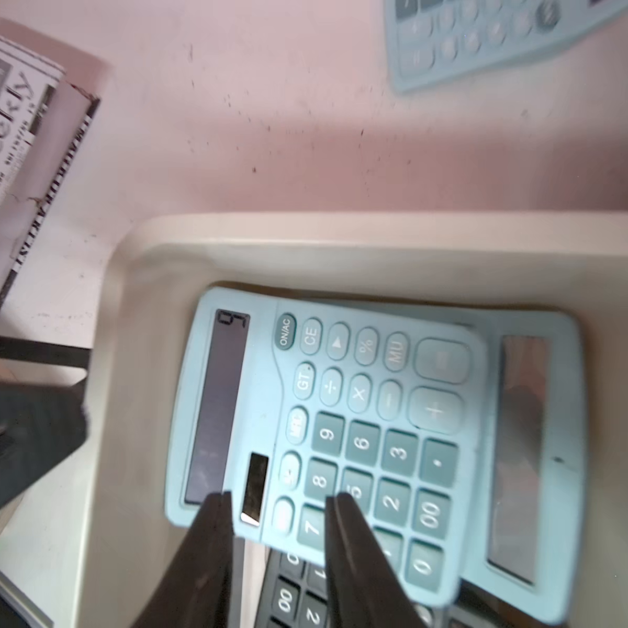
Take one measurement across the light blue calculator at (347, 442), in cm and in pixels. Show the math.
Real size: about 19.2 cm
Endpoints: (172, 422), (585, 471)
Size in the image = sqrt((585 - 172)^2 + (471 - 422)^2) = 416 px
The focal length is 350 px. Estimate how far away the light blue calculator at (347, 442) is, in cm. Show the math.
Distance = focal length * real size / size in the image = 350 * 19.2 / 416 = 16.2 cm
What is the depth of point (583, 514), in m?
0.145
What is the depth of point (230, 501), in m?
0.091
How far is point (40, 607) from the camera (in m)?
0.316
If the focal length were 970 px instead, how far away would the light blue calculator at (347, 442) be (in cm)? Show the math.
Distance = focal length * real size / size in the image = 970 * 19.2 / 416 = 44.8 cm
